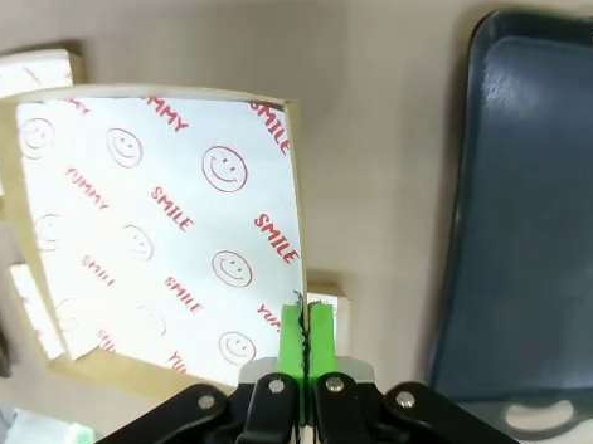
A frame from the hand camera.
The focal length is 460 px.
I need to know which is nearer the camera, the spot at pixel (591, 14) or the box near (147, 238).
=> The box near (147, 238), I think.
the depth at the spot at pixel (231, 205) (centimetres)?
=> 14.8cm or so.
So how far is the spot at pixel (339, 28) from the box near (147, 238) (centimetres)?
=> About 20.4cm.
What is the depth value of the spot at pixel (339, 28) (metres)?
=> Roughly 0.287m from the viewpoint.
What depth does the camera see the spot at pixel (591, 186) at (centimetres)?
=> 30.9cm from the camera.
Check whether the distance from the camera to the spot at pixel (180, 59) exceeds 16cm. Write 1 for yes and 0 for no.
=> 1
